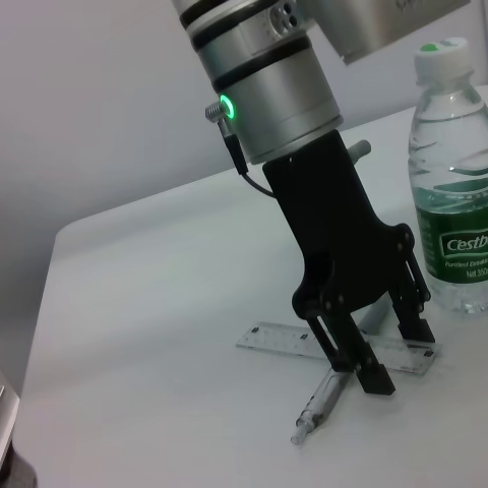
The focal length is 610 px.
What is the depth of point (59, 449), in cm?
41.2
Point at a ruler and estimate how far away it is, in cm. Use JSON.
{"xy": [404, 356], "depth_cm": 40.5}
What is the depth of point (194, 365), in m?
0.46
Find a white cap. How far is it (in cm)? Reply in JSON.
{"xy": [444, 60], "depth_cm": 35.2}
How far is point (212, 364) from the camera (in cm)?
45.1
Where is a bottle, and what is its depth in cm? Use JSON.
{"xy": [458, 173], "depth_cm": 37.5}
